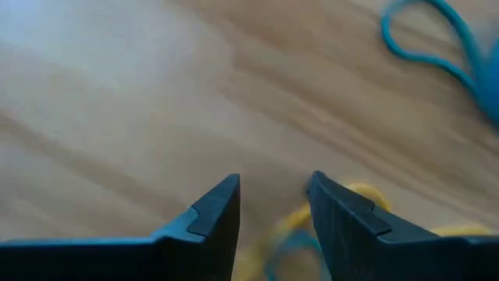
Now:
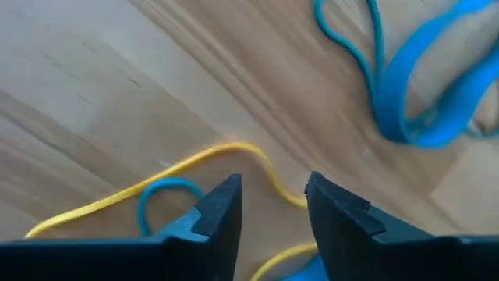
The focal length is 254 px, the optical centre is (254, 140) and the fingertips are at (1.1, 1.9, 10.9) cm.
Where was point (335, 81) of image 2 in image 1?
[432, 101]
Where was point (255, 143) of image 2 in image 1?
[364, 182]
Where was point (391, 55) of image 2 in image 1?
[488, 51]
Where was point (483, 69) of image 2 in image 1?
out of view
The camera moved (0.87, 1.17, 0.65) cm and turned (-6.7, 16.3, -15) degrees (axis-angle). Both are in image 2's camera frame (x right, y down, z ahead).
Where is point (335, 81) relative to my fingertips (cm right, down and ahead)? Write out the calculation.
Match in image 1: (432, 101)
Lens distortion: small
Without the rotation = (432, 101) rotated by (6.7, -16.3, 15) degrees = (349, 111)
Parallax in y = 111 - 81 = 30 px
Pixels from centre = 111 - 140 = -29 px
Depth = (focal length * move down - pixels from centre * move ahead) / parallax = (254 * 1.17 - (-29) * 0.65) / 30 = (297.18 - (-18.85)) / 30 = 316.03 / 30 = 10.5 cm
Right of the camera = (x - centre x) * depth / focal length = (335 - 254) * 10.5 / 254 = 3.3 cm
Down from the camera = (y - centre y) * depth / focal length = (81 - 140) * 10.5 / 254 = -2.4 cm
From the fingertips = (right, down, depth) - fingertips = (3.3, -2.4, 10.5) - (1.1, 1.9, 10.9) = (2.2, -4.3, -0.4) cm
If I closed now, would that point be between the fingertips? no
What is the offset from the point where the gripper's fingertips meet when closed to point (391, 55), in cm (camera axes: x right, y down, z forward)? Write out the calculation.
Match in image 1: (488, 51)
Lens distortion: small
Without the rotation = (488, 51) rotated by (6.7, -16.3, 15) degrees = (400, 83)
Parallax in y = 83 - 55 = 28 px
Pixels from centre = 83 - 140 = -57 px
Depth = (focal length * move down - pixels from centre * move ahead) / parallax = (254 * 1.17 - (-57) * 0.65) / 28 = (297.18 - (-37.05)) / 28 = 334.23 / 28 = 11.9 cm
Right of the camera = (x - centre x) * depth / focal length = (391 - 254) * 11.9 / 254 = 6.4 cm
Down from the camera = (y - centre y) * depth / focal length = (55 - 140) * 11.9 / 254 = -4.0 cm
From the fingertips = (right, down, depth) - fingertips = (6.4, -4.0, 11.9) - (1.1, 1.9, 10.9) = (5.3, -5.9, 1.0) cm
If I closed now, would that point be between the fingertips? no
